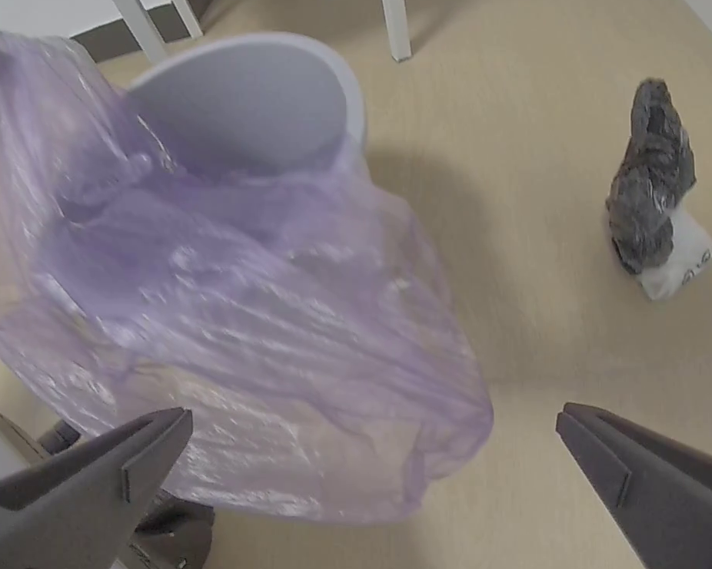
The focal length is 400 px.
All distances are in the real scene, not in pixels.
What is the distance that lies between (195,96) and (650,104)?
1.259 ft

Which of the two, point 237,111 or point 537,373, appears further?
point 537,373

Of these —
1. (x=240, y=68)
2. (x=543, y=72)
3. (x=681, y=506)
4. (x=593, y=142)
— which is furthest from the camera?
(x=543, y=72)

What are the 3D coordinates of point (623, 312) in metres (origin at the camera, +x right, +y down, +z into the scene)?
(0.264, 0.036, 0.350)

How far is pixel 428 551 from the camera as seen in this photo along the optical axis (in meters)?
0.311

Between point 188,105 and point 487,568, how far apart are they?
0.464 metres

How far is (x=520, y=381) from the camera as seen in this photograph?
0.351 metres

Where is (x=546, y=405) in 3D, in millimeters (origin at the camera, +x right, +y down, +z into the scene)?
(170, 114, 337)

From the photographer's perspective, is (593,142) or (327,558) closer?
(327,558)

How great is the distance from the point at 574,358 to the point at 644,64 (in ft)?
1.601

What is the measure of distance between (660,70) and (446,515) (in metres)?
0.665

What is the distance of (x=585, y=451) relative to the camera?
8.3cm

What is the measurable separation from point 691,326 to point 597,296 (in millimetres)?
106

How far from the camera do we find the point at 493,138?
1.525ft

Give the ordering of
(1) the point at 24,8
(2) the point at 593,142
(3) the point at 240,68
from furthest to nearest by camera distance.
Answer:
(1) the point at 24,8
(2) the point at 593,142
(3) the point at 240,68

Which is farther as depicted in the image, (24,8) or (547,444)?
(24,8)

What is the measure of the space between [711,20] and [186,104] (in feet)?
2.804

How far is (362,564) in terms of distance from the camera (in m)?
0.317

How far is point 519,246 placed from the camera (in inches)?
15.87

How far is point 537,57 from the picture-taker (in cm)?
51.1

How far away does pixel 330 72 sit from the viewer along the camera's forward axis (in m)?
0.226

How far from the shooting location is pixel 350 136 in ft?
0.631

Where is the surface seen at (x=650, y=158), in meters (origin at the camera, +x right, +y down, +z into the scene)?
(0.245, -0.096, 0.268)
